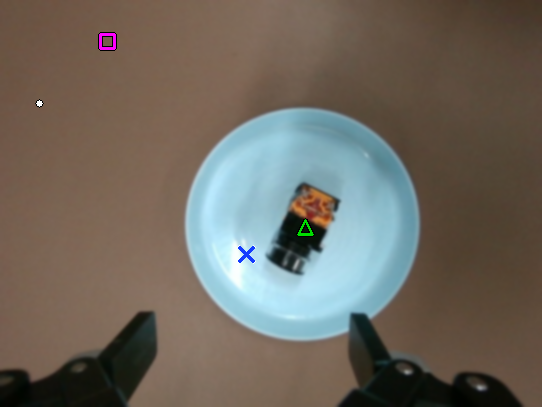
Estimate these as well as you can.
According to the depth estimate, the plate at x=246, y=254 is 27.8 cm from the camera.
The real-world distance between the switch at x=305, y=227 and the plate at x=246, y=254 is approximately 6.2 cm.
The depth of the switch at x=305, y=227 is 24.7 cm.
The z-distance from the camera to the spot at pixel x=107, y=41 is 27.4 cm.
